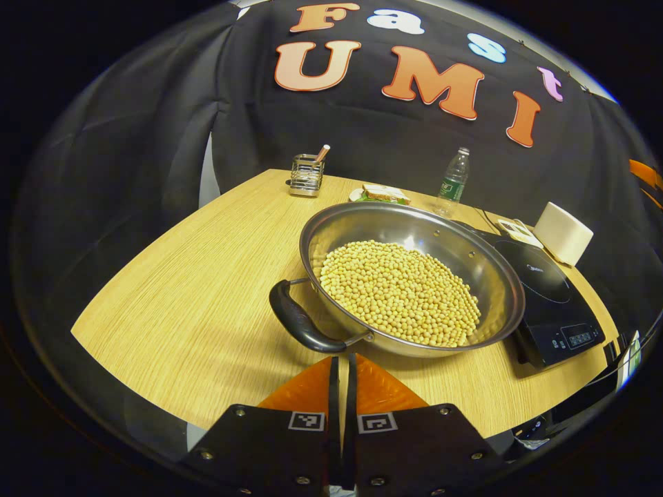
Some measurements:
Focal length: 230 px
> how far the wooden table near (190, 311) from the wide steel pot near (409, 275)
Give it in cm.
approximately 27.9 cm
> Which is nearest the camera out of the wide steel pot near (409, 275) and the wooden table near (190, 311)?
the wooden table
> Tell me the distance from the viewpoint to the sandwich plate near (382, 193). Give it in cm.
approximately 51.3 cm
> I'd like the distance from the camera to the surface at (284, 195). Give it in cm.
approximately 52.7 cm
> The sandwich plate near (382, 193) to the surface at (183, 201), how far? Give it in cm.
approximately 69.4 cm
> how far apart the surface at (237, 279) and the surface at (367, 208)
Give it in cm.
approximately 21.4 cm
